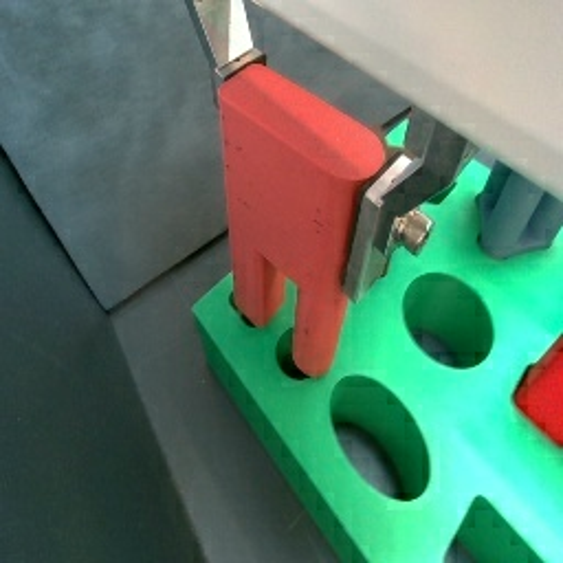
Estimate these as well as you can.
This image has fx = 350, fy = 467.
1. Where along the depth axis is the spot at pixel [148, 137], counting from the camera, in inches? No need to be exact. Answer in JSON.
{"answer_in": 11}
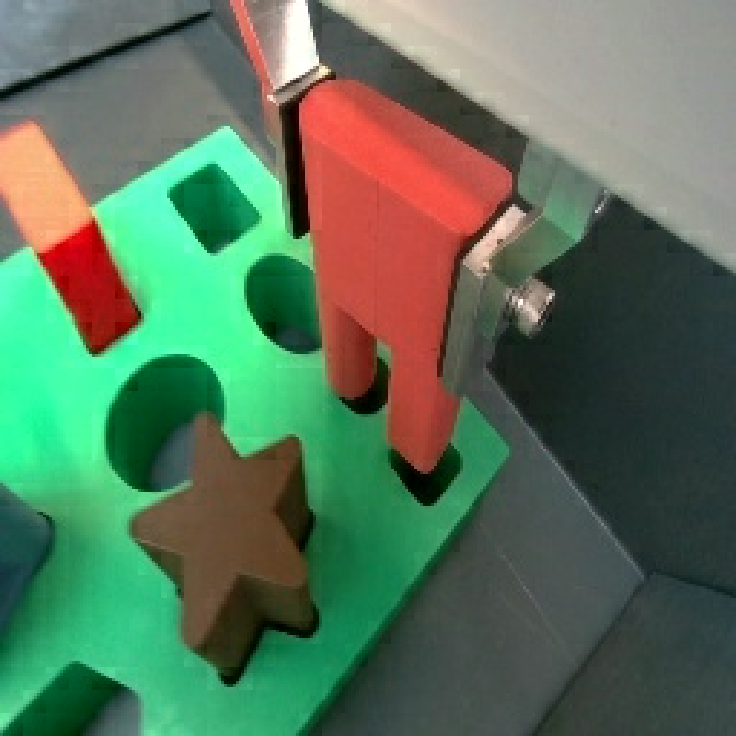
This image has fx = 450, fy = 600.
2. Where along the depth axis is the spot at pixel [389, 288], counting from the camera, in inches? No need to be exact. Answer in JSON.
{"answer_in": 5}
